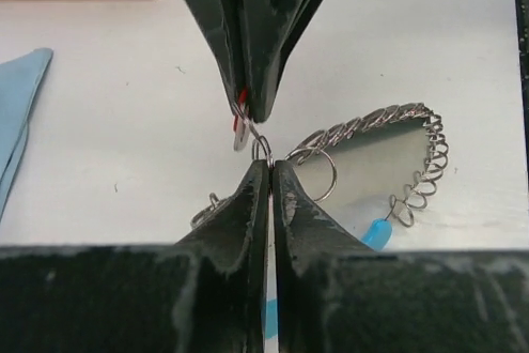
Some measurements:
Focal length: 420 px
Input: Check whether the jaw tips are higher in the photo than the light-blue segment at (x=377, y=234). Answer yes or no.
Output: Yes.
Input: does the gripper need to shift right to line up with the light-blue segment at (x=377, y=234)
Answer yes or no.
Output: Yes
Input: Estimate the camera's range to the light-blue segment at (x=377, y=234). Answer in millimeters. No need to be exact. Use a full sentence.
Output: Seen from the camera, the light-blue segment at (x=377, y=234) lies at a depth of 266 mm.
